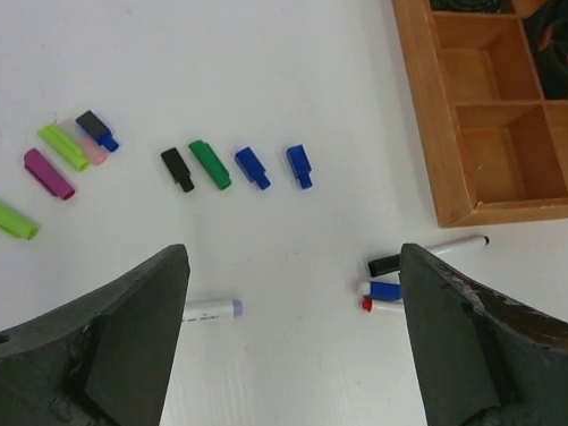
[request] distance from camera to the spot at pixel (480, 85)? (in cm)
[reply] 39.5 centimetres.
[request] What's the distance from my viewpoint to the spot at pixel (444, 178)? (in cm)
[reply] 34.0 centimetres.
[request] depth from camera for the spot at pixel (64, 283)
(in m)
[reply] 0.301 metres.
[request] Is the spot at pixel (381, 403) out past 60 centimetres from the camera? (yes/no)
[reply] No.
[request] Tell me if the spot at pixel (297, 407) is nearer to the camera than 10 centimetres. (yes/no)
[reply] No.
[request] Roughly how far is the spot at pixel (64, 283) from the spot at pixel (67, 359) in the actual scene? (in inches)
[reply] 10.0 inches.
